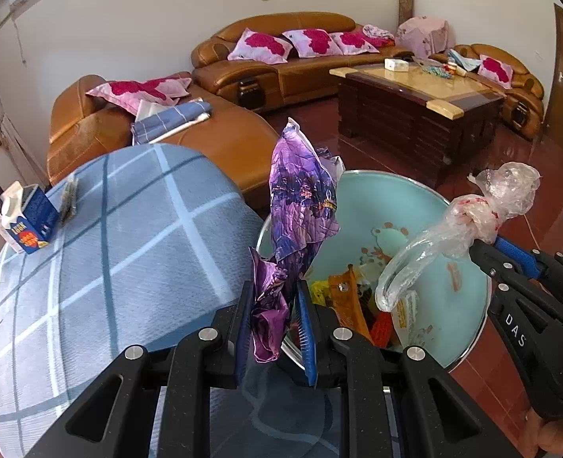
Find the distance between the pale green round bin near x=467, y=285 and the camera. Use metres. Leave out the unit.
0.185
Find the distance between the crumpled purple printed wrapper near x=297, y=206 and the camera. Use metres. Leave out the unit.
0.128
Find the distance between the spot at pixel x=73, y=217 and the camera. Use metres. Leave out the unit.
0.276
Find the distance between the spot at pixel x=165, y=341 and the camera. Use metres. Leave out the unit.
0.144
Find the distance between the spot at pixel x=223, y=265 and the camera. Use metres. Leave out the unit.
0.183
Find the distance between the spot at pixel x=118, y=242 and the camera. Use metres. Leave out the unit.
0.225
